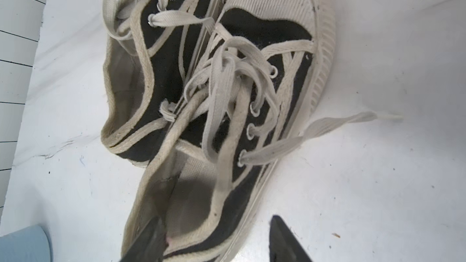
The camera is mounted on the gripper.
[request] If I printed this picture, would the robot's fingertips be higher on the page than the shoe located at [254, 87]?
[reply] Nope
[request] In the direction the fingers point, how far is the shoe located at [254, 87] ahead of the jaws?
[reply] Roughly 0.064 meters
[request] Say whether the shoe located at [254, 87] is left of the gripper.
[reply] Nope
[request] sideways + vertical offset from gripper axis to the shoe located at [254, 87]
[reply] Right 0.023 meters, up 0.034 meters
